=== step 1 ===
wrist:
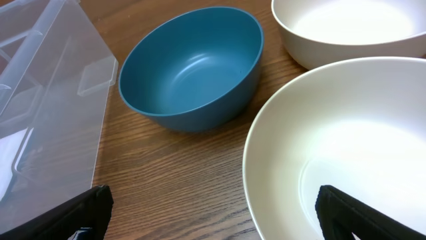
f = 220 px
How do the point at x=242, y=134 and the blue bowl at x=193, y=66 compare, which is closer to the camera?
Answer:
point at x=242, y=134
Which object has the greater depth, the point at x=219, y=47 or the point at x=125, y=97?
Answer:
point at x=219, y=47
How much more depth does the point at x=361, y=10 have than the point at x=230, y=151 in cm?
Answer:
4.6
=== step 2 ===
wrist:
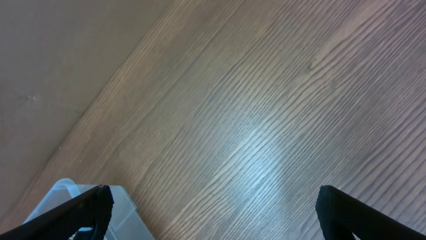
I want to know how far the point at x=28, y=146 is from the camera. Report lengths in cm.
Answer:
53.4
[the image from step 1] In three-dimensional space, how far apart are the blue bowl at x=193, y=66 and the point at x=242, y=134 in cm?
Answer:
13.0
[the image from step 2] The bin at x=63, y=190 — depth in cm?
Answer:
37.6
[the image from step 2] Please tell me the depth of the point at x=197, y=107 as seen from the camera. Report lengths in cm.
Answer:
46.0
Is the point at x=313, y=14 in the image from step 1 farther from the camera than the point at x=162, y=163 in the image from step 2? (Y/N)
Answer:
N
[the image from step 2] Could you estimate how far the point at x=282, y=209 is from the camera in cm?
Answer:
36.5
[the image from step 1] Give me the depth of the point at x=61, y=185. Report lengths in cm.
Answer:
21.2
